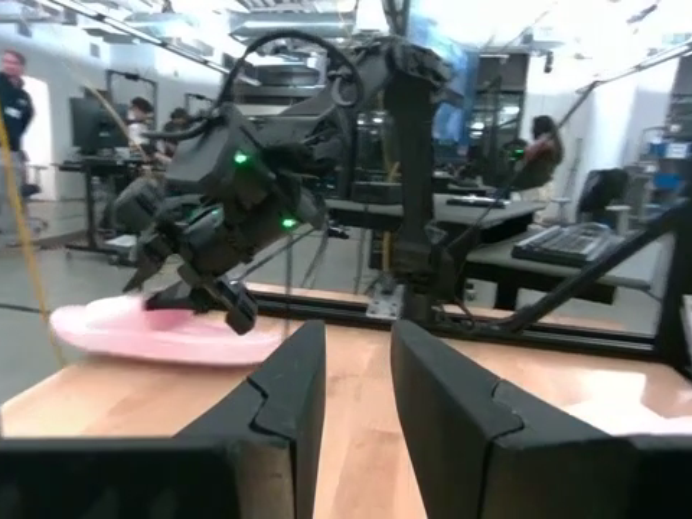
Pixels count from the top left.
[request] closer one? the spot at pixel <505, 237> / the spot at pixel <19, 35>
[reply] the spot at pixel <505, 237>
[request] What distance separates the spot at pixel <219, 64> from the spot at pixel <534, 473>? Roughly is fine.
[reply] 18 ft
[request] Pick the farther one: the spot at pixel <349, 123> or the spot at pixel <534, 473>.
[reply] the spot at pixel <349, 123>
[request] From where this photo was taken, how far away is the spot at pixel <219, 64>? Roughly is fine.
[reply] 16 ft
[request] closer to camera: the spot at pixel <94, 126> or the spot at pixel <114, 346>?
[reply] the spot at pixel <114, 346>
[request] Estimate the real-world distance between the spot at pixel <349, 123> and the spot at pixel <114, 346>. Roughly is fine.
[reply] 1 ft
